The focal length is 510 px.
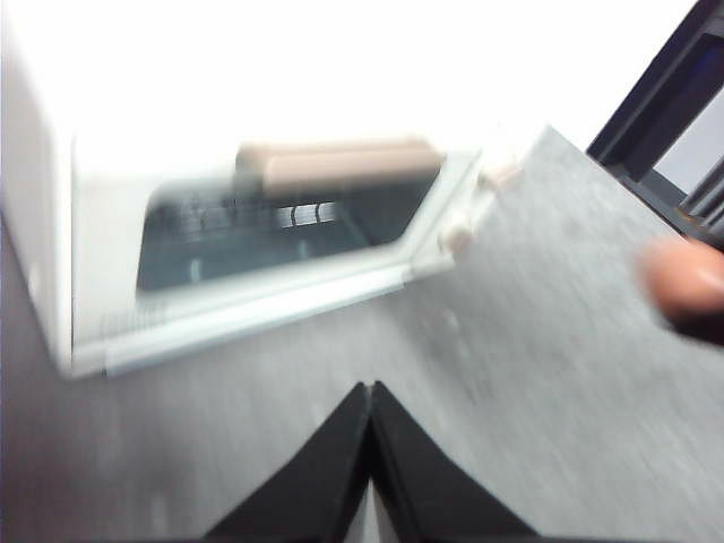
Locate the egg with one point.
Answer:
[682, 277]

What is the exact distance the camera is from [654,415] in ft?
1.792

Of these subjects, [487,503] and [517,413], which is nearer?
[487,503]

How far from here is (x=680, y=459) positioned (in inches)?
20.20

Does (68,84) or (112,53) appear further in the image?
(112,53)

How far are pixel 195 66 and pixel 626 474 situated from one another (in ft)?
1.581

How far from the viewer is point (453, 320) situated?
529 mm

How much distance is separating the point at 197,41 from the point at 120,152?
96 mm

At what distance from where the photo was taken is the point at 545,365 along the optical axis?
53.5cm

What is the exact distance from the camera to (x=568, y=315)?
616 millimetres

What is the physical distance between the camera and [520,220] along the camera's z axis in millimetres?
738

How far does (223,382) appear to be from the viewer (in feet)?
1.259

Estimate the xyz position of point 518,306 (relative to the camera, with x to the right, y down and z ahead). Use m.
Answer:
(0.170, 0.039, 0.591)

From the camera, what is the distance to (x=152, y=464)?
1.071 feet

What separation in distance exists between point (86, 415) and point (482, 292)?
0.404 m

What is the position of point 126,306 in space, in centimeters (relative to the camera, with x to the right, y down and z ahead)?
(-14.9, 2.1, 31.4)

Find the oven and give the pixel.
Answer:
(248,243)

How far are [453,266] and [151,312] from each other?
357 mm
